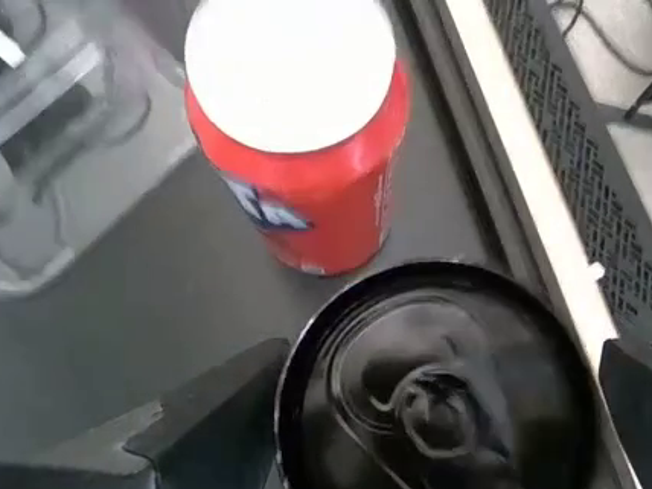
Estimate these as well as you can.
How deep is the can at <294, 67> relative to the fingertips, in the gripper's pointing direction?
Roughly 41 mm ahead of the tips.

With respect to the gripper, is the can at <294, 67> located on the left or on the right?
Left, I think.

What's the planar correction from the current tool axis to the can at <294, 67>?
Go 38 mm left and 62 mm up.

